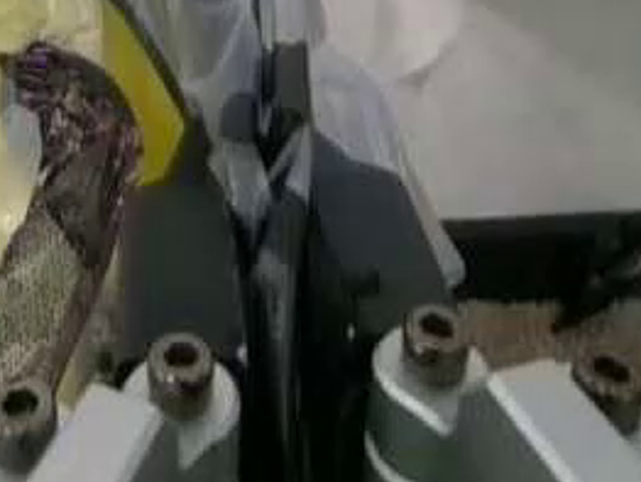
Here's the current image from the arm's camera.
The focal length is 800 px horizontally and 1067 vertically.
Looking through the camera, point (453, 365) is about 8.9 cm away.
From the viewpoint, point (517, 319) is farther than point (84, 113) by approximately 40.1 cm.
Seen from the camera, point (483, 155) lies at a depth of 48.1 cm.
The distance from point (84, 113) to point (277, 148) is 3.3 cm.
